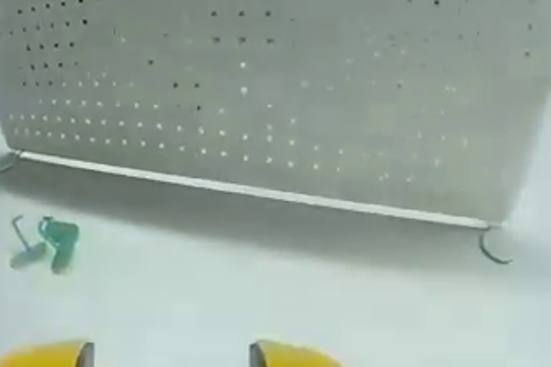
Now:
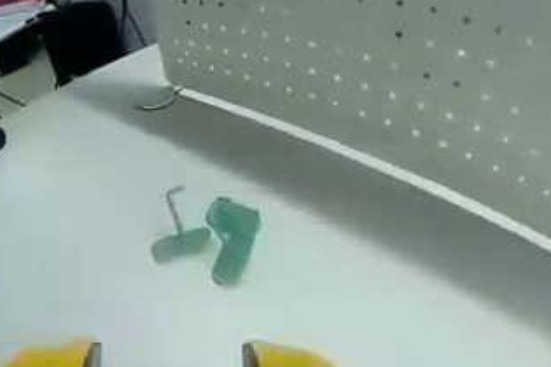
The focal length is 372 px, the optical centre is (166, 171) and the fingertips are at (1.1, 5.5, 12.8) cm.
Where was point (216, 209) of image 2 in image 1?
[46, 227]
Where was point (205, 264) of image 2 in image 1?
[46, 264]
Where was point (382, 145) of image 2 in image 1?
[176, 165]
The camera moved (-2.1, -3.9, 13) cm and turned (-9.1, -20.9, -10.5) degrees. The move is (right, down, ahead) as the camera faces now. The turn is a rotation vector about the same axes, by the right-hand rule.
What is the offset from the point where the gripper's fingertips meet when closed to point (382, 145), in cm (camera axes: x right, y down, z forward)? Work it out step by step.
Match in image 1: (176, 165)
Lens distortion: too large to triangulate
Estimated depth ≈ 28.6 cm
Right of the camera ≈ 18.9 cm
Down from the camera ≈ -2.3 cm
From the fingertips = (right, down, depth) − fingertips = (18.9, -2.3, 28.6) − (1.1, 5.5, 12.8) = (17.8, -7.8, 15.8) cm
Between the fingers? no
